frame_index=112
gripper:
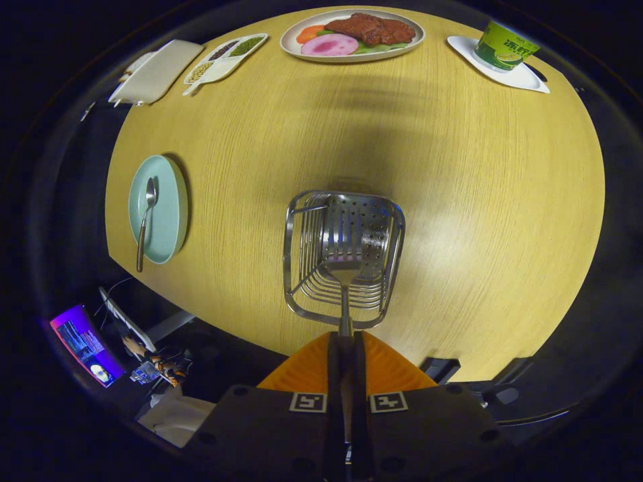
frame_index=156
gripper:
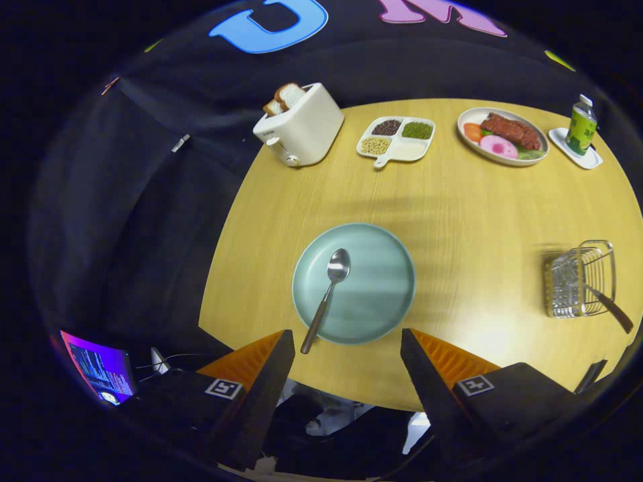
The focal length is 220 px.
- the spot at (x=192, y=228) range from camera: 826 mm.
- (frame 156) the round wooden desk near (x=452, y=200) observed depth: 308 mm.
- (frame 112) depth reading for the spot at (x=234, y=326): 331 mm.
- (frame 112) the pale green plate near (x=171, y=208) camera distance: 302 mm.
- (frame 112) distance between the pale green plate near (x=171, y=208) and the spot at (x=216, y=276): 154 mm.
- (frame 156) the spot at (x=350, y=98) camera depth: 550 mm.
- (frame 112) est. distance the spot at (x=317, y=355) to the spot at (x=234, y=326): 287 mm.
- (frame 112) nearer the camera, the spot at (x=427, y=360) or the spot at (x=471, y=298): The spot at (x=471, y=298).
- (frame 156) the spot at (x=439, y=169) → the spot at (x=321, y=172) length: 262 mm.
